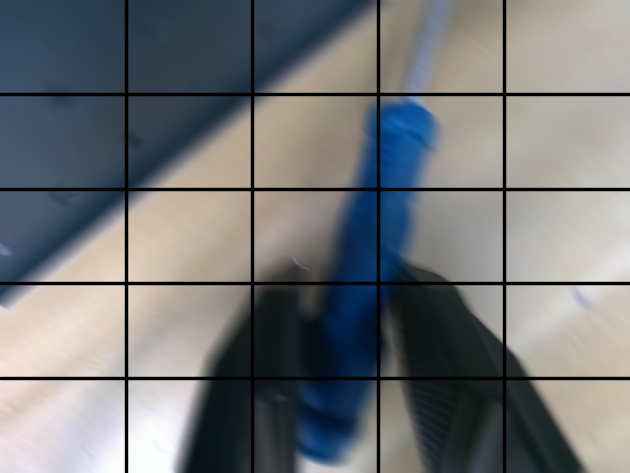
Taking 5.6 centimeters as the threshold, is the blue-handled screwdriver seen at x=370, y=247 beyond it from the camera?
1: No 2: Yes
2
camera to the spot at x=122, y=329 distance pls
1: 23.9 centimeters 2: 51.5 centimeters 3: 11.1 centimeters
3
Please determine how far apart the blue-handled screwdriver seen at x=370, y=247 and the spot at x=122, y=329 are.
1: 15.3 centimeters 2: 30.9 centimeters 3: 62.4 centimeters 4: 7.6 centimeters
4
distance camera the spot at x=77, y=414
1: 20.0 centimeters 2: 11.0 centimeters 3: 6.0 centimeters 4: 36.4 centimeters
2
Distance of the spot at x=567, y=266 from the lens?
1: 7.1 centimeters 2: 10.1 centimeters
2
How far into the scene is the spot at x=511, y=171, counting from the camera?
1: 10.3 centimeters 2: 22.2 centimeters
1
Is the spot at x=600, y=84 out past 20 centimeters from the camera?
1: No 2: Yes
1
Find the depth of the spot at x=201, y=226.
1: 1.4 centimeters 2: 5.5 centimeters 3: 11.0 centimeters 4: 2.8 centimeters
3
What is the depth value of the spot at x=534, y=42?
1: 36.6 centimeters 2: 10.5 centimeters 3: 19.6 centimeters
2
